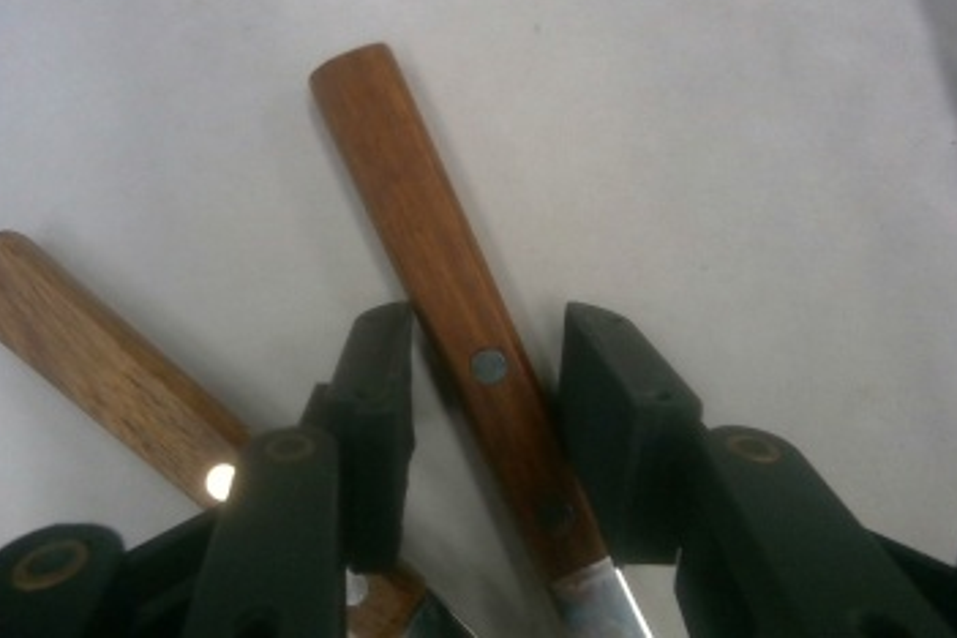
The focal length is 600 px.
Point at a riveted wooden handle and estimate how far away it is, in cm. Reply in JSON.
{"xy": [366, 102], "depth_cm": 9.0}
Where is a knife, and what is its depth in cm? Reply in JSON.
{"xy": [17, 293], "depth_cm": 10.1}
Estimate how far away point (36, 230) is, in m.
0.114
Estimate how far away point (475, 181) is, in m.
0.113
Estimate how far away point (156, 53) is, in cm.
11.5
